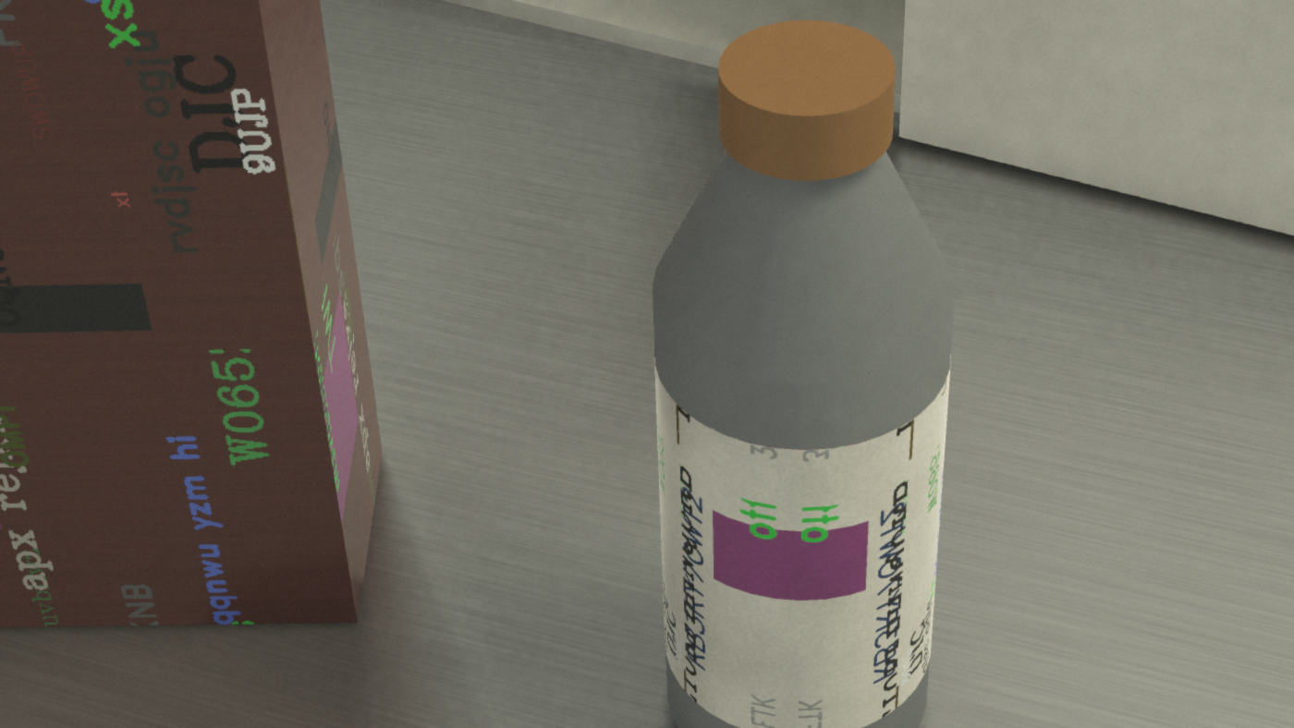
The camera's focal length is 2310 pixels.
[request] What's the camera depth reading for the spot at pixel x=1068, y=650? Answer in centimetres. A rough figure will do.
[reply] Approx. 50 cm
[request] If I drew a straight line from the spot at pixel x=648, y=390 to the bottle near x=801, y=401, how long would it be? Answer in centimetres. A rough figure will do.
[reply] Approx. 17 cm
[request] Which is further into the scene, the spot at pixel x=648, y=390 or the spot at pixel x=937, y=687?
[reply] The spot at pixel x=648, y=390
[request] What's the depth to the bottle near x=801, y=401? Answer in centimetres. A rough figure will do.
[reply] Approx. 40 cm
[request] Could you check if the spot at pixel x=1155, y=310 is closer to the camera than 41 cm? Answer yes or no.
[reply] No
